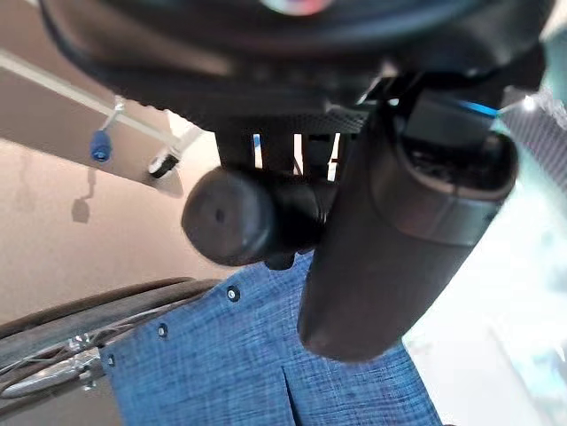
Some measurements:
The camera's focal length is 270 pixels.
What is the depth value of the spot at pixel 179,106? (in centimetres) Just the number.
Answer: 6.4
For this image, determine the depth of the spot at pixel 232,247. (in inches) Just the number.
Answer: 3.4
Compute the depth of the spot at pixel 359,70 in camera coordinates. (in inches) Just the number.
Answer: 2.1
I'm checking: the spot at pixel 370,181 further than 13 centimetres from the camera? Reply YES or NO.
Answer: NO
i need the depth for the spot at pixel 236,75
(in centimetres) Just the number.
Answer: 5.5
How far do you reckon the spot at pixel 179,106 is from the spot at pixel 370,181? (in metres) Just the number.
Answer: 0.048
